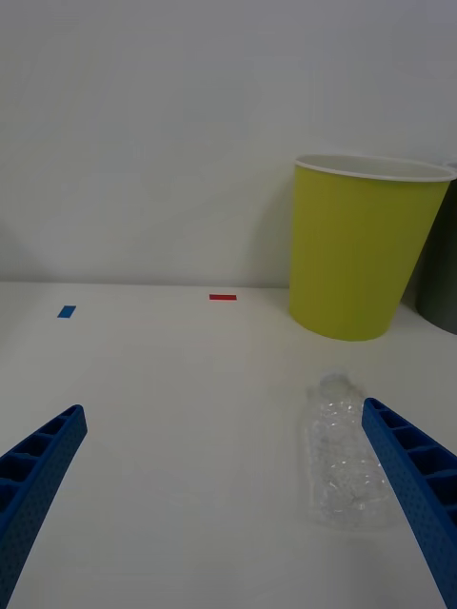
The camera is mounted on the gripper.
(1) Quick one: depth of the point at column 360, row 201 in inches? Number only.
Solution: 16.8
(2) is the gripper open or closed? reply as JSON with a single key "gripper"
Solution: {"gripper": "open"}
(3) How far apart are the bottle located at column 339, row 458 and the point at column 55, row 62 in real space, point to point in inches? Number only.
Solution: 23.8
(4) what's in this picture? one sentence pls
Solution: A white surface against a white wall, with a clear plastic bottle lying on it, a yellow-green bin with a white rim, part of a dark bin at the right edge, small blue and red tape marks, and two blue gripper fingers in the foreground.
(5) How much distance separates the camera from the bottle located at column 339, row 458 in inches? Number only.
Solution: 13.7
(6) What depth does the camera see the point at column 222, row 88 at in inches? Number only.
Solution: 20.8
